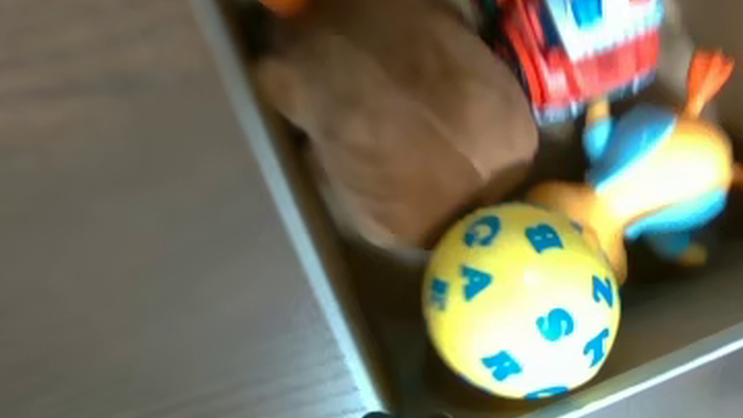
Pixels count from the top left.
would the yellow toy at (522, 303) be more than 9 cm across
no
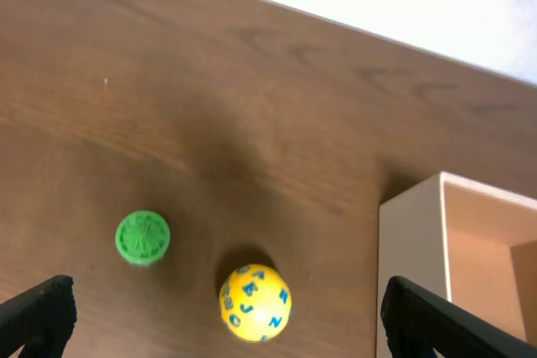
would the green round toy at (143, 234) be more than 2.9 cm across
yes
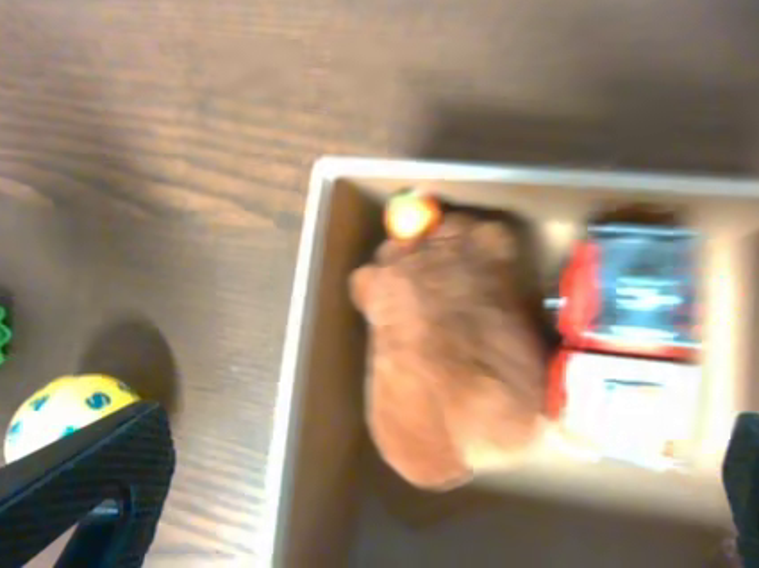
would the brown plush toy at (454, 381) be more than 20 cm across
no
